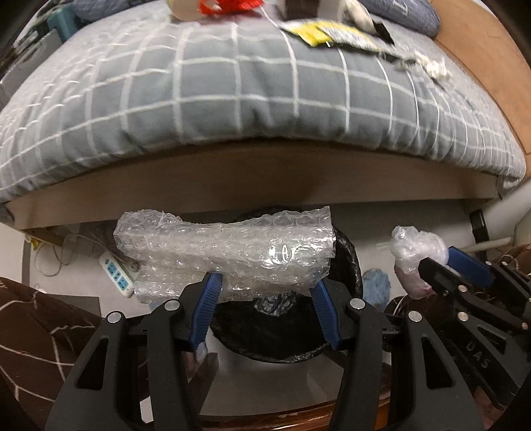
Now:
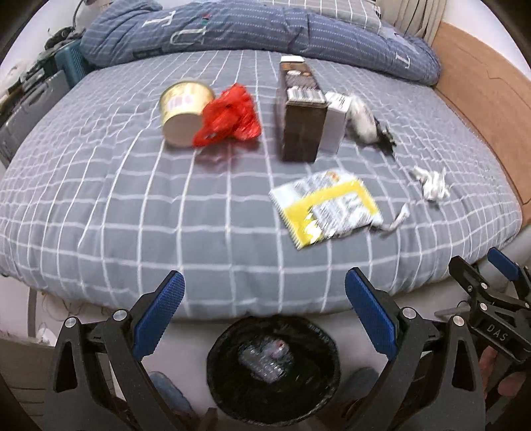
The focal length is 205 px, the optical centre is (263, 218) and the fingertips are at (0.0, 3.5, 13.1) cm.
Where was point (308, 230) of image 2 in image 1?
[318, 36]
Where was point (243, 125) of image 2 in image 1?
[246, 1]
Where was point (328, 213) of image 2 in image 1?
[336, 32]
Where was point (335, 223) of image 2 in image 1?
[344, 38]
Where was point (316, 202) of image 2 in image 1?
[323, 25]
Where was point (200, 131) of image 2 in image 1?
[205, 2]
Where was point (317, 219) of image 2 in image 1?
[326, 33]
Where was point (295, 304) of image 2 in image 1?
[315, 106]
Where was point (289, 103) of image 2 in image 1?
out of view
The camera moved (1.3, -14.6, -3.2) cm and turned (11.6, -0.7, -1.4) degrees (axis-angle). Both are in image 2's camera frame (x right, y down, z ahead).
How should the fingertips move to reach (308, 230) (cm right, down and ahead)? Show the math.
In image 1: (318, 36)
Lens distortion: too large to triangulate
Estimated depth ≈ 18.8 cm
Right of the camera = (x - centre x) × depth / focal length = (308 - 263) × 18.8 / 205 = 4.1 cm
Down from the camera = (y - centre y) × depth / focal length = (230 - 218) × 18.8 / 205 = 1.1 cm
Offset = (right, down, depth) - fingertips = (4.1, 1.1, 18.8) - (0.0, 3.5, 13.1) = (4.1, -2.4, 5.7) cm
Would closing now pinch that exact spot? no
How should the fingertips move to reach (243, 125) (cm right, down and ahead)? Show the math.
In image 1: (246, 1)
Lens distortion: too large to triangulate
Estimated depth ≈ 25.2 cm
Right of the camera ≈ -2.6 cm
Down from the camera ≈ -12.3 cm
Offset = (right, down, depth) - fingertips = (-2.6, -12.3, 25.2) - (0.0, 3.5, 13.1) = (-2.6, -15.8, 12.1) cm
Would closing now pinch that exact spot? no
